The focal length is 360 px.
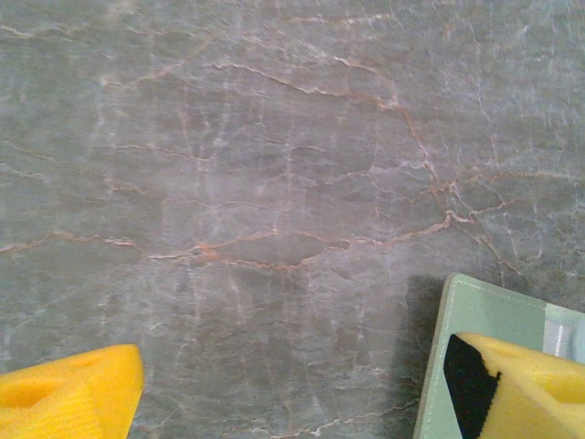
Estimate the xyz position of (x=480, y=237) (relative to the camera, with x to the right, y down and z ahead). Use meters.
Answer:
(0.098, 0.009, 0.182)

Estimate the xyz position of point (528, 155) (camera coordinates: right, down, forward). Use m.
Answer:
(0.128, -0.034, 0.190)

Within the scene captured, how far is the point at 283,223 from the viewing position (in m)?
0.18

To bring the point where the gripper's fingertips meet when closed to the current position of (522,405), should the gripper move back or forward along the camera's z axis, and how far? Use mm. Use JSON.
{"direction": "back", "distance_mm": 31}

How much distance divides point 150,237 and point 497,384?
6.03 inches

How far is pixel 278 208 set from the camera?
18.0 centimetres

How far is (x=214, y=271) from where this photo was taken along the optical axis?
174 mm

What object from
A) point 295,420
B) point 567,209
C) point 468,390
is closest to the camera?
point 468,390

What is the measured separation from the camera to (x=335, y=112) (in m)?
0.19

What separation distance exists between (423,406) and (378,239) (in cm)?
8.1

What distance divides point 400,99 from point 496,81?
2.20 inches

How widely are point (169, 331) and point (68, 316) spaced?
0.05 metres

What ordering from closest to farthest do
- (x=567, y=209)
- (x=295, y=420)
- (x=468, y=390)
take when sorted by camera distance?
(x=468, y=390)
(x=295, y=420)
(x=567, y=209)

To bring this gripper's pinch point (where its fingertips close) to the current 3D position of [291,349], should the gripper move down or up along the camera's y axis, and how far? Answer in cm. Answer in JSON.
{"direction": "down", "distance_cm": 2.6}

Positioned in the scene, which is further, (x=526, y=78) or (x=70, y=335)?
(x=526, y=78)

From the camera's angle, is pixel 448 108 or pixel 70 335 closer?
pixel 70 335

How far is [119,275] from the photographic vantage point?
0.17m

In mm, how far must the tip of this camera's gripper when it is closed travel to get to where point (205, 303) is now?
88

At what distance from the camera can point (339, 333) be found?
171 millimetres

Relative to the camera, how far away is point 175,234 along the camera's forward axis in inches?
6.93

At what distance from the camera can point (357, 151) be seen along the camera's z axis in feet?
0.61

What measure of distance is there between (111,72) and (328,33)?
0.12 meters

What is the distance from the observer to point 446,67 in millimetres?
197

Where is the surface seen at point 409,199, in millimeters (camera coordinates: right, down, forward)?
(62, -10, 183)

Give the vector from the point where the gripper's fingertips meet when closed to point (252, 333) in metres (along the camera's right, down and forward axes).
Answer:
(-0.018, 0.019, 0.076)

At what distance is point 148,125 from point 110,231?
0.06 m

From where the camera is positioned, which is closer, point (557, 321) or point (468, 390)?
point (468, 390)
